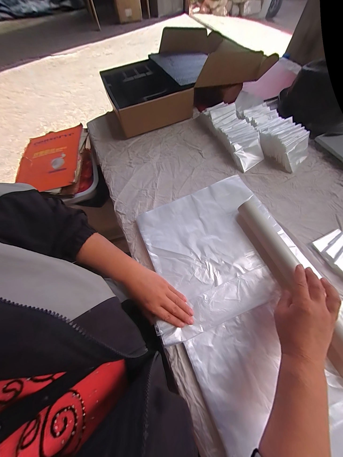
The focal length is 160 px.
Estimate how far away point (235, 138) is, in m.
0.481
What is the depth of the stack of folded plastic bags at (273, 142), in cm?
48.9
